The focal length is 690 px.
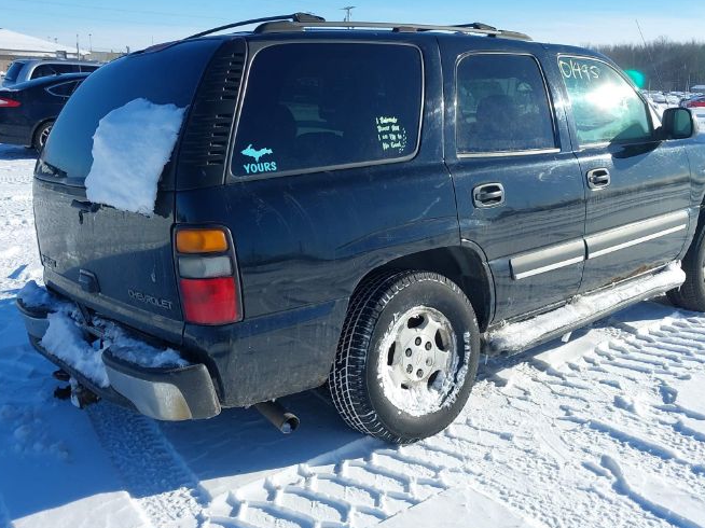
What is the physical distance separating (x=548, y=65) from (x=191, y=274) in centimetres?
251

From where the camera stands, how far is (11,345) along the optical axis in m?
4.46

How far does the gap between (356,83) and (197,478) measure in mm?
1903

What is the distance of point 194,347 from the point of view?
2.71m

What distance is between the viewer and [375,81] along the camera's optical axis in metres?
3.16

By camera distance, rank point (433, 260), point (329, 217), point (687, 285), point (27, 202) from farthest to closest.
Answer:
point (27, 202), point (687, 285), point (433, 260), point (329, 217)

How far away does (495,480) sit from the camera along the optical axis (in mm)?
3013

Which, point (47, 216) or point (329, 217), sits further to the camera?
point (47, 216)

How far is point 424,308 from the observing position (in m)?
3.24

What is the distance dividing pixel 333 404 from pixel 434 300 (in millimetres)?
680

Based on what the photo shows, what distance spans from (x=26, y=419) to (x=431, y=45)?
109 inches

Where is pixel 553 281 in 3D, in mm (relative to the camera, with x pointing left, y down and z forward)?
(-1131, 100, 3824)

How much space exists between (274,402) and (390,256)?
2.84ft

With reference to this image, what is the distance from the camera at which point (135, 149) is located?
282 centimetres

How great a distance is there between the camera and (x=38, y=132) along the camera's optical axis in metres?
11.8

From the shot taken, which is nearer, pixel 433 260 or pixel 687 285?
pixel 433 260

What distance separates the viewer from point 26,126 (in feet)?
38.3

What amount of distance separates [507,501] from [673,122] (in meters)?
2.92

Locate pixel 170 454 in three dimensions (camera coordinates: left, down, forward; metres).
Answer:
(0.85, 0.89, 3.28)

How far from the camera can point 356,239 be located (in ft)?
9.60

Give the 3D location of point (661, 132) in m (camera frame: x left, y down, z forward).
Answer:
(-2.07, -0.89, 4.50)

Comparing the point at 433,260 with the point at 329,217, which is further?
the point at 433,260

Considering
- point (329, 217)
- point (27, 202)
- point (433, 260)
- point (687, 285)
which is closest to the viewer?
point (329, 217)
